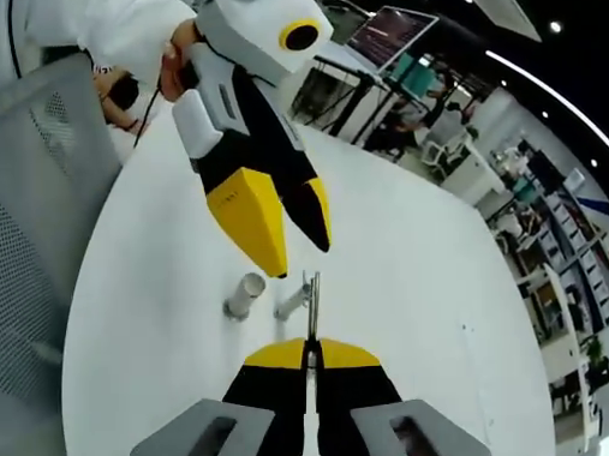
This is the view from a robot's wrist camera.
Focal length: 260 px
Is the surface at <291, 70> less than 400 mm from the camera? Return a boolean.
=> true
Find the real distance, not the image one, between the surface at <481, 138> and the surface at <417, 208>. A rough figure will do.
=> roughly 5247 mm
What's the depth to the surface at <215, 247>? A rough figure will do.
=> roughly 270 mm
The surface at <167, 138> vs the surface at <238, 369>: is the first one nearer the camera? Return a boolean.
=> false
Report the depth value at the surface at <417, 208>. A rough figure will do.
=> roughly 588 mm
At what distance from the camera does the surface at <405, 125> appear? A rough figure will do.
=> roughly 2043 mm
Guess how far the surface at <481, 138> is from the lens. A rough figure will do.
=> roughly 4157 mm
Not the pixel distance, the real one: how far is the surface at <167, 138> from the surface at <405, 125>? A rough figure will do.
=> roughly 2183 mm
